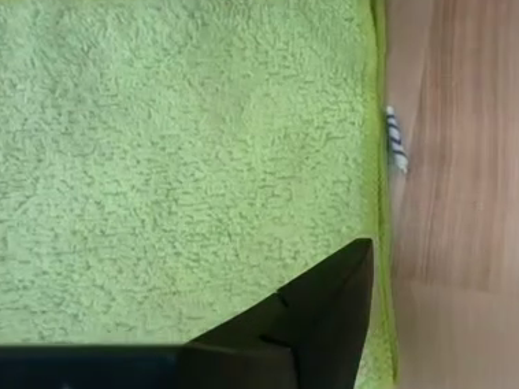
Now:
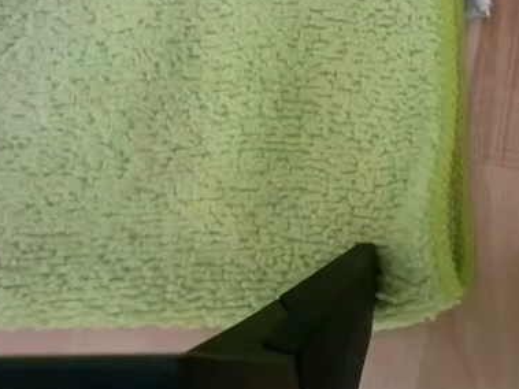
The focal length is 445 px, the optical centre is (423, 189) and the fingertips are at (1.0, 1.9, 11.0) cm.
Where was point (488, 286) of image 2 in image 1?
[412, 385]
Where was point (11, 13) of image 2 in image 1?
[26, 177]
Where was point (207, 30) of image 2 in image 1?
[183, 191]
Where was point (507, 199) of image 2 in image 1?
[429, 308]
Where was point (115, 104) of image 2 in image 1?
[108, 253]
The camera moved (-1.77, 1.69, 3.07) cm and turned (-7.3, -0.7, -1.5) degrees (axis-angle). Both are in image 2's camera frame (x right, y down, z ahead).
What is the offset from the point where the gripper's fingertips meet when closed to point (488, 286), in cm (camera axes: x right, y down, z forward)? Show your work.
Match in image 1: (412, 385)
Lens distortion: small
With the camera's turn undone = (412, 385) rotated by (7.3, 0.7, 1.5) degrees = (414, 320)
Shift in x = 414 − 488 = -74 px
Pixels from centre = 414 − 423 = -9 px
Depth = (focal length × move right − pixels from centre × move ahead) ÷ shift = (445 × (-1.77) − (-9) × 3.07) ÷ (-74) = (-787.65 − (-27.63)) ÷ (-74) = -760.02 ÷ (-74) = 10.3 cm
Right of the camera = (x − centre x) × depth ÷ focal length = (488 − 423) × 10.3 ÷ 445 = 1.5 cm
Down from the camera = (y − centre y) × depth ÷ focal length = (286 − 189) × 10.3 ÷ 445 = 2.2 cm
Offset = (right, down, depth) − fingertips = (1.5, 2.2, 10.3) − (1.0, 1.9, 11.0) = (0.5, 0.3, -0.7) cm
Between the fingers? yes
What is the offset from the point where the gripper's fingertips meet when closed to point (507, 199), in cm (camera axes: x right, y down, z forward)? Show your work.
Match in image 1: (429, 308)
Lens distortion: small
With the camera's turn undone = (429, 308) rotated by (7.3, 0.7, 1.5) degrees = (432, 249)
Shift in x = 432 − 507 = -75 px
Pixels from centre = 432 − 423 = 9 px
Depth = (focal length × move right − pixels from centre × move ahead) ÷ shift = (445 × (-1.77) − 9 × 3.07) ÷ (-75) = (-787.65 − 27.63) ÷ (-75) = -815.28 ÷ (-75) = 10.9 cm
Right of the camera = (x − centre x) × depth ÷ focal length = (507 − 423) × 10.9 ÷ 445 = 2.1 cm
Down from the camera = (y − centre y) × depth ÷ focal length = (199 − 189) × 10.9 ÷ 445 = 0.2 cm
Offset = (right, down, depth) − fingertips = (2.1, 0.2, 10.9) − (1.0, 1.9, 11.0) = (1.1, -1.7, -0.1) cm
Between the fingers? maybe
